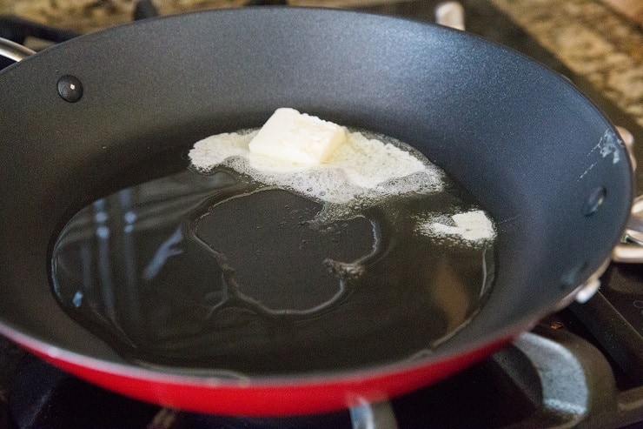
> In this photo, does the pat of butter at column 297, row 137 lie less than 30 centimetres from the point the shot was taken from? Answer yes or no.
no
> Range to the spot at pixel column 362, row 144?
50.3 centimetres
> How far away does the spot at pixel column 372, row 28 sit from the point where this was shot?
51.6 centimetres
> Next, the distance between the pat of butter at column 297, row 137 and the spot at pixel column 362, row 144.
3.7 centimetres
